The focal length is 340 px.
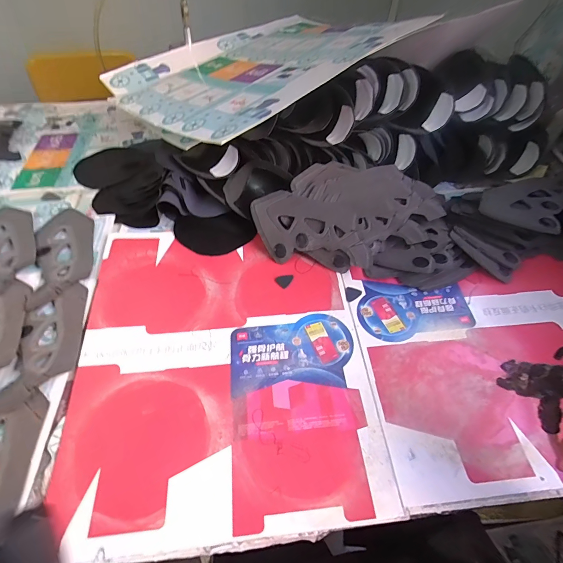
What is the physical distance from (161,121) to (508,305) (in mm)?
646

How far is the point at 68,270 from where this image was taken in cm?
57.2

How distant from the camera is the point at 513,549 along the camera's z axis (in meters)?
0.919

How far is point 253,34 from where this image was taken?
0.868m

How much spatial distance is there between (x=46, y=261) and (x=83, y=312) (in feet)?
0.455

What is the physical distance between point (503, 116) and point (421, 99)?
18.7cm

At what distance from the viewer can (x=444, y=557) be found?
0.465 m

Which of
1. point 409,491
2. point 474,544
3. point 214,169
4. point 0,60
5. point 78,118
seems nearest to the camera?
point 409,491

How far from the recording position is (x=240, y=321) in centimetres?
51.7

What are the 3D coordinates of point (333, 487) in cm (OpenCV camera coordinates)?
(5.9, 23.2, 38.8)

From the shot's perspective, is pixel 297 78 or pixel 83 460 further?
pixel 297 78

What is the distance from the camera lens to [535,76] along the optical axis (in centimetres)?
67.8

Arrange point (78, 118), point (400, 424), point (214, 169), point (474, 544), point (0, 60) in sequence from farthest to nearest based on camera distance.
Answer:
point (0, 60)
point (78, 118)
point (214, 169)
point (474, 544)
point (400, 424)

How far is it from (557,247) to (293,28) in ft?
2.602

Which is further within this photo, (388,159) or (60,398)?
(388,159)

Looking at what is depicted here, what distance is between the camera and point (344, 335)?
0.507m

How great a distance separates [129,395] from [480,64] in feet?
2.750

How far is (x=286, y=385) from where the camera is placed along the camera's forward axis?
45.8 cm

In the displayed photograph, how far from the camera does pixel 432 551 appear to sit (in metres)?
0.465

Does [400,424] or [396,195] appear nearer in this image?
[400,424]

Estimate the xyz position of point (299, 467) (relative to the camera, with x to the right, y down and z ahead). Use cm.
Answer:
(2.2, 21.6, 39.8)

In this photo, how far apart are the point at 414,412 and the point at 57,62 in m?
1.690

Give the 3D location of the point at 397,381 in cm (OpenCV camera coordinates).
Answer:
(15.6, 13.4, 46.0)
